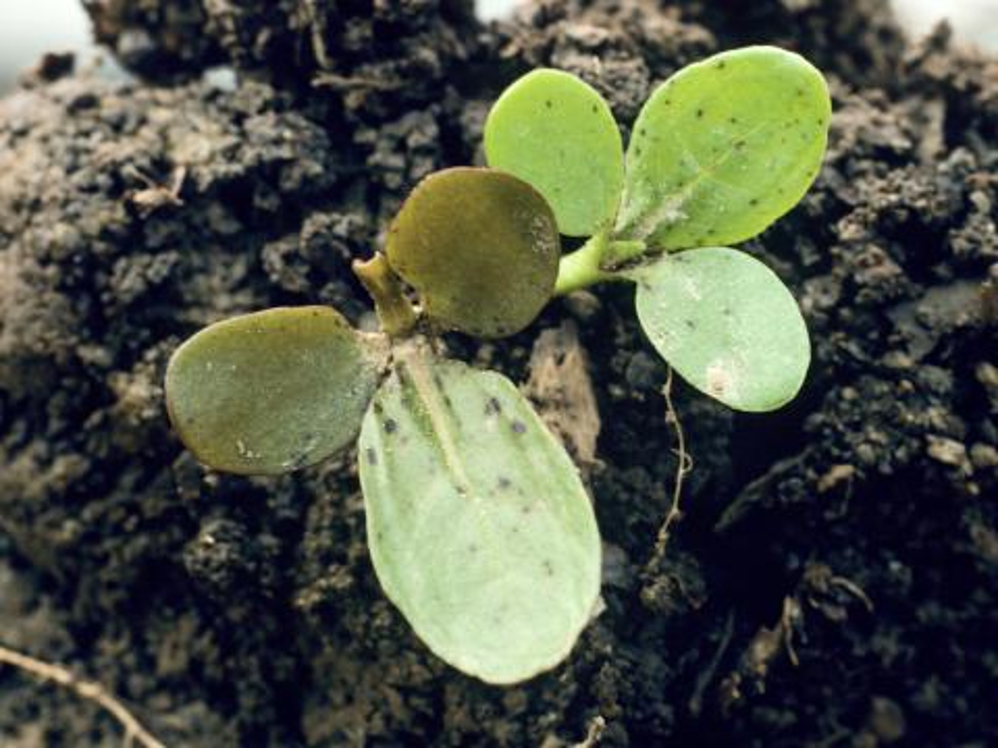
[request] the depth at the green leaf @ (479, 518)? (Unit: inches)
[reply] 4.3
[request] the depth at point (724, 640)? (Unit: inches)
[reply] 5.1
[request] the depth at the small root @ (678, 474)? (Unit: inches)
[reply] 4.9
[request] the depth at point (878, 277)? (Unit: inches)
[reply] 5.2
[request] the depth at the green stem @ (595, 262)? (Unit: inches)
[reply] 4.8
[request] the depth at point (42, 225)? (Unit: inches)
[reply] 5.4
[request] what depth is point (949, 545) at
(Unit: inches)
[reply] 5.1
